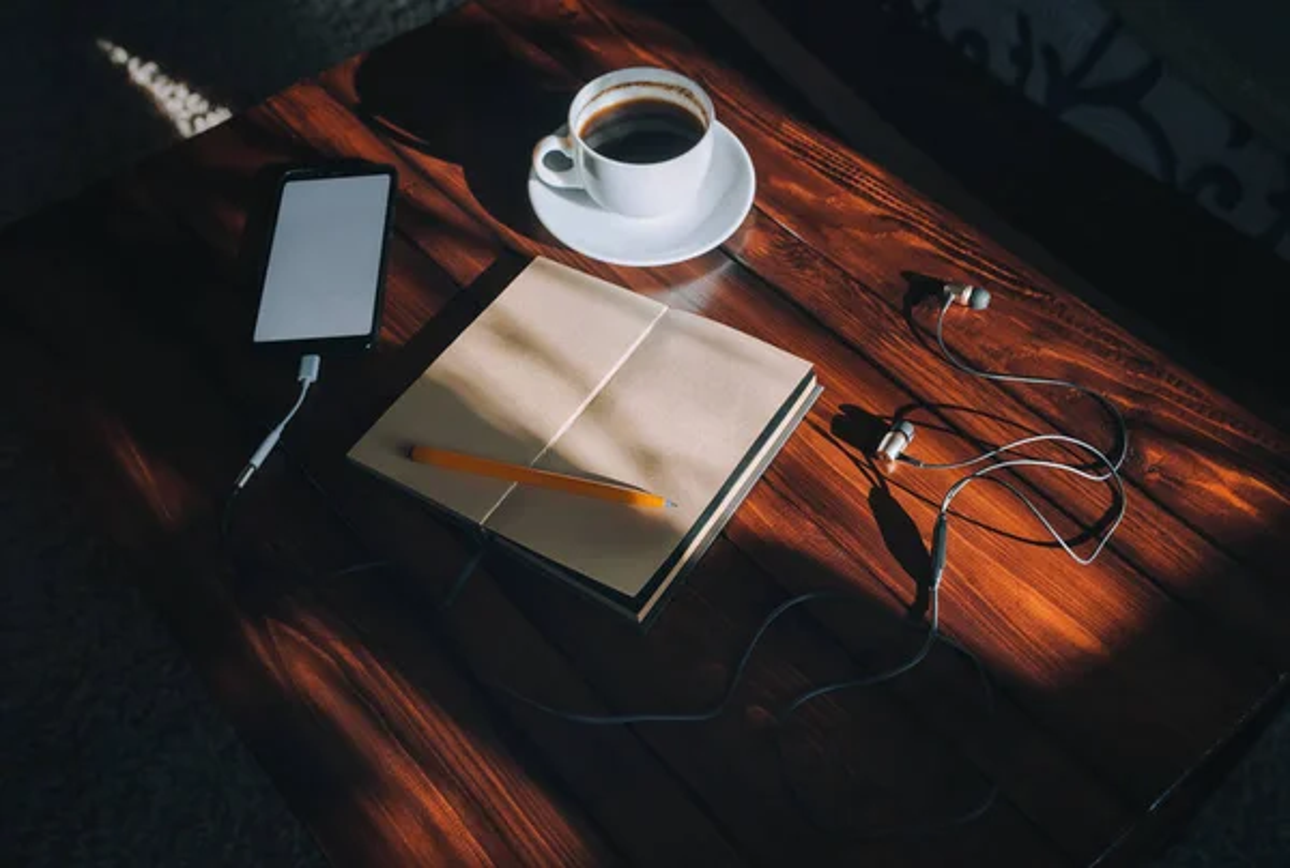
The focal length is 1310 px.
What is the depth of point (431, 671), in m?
0.67
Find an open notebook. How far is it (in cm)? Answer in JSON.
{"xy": [594, 422], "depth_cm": 72.2}
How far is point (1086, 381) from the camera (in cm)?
74.5
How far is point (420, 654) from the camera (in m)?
0.68
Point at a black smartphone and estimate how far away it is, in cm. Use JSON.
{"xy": [325, 258], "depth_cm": 81.9}
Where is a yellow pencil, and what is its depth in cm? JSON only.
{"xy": [536, 478], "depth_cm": 69.5}
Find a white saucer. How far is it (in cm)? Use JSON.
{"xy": [654, 230], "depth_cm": 80.7}
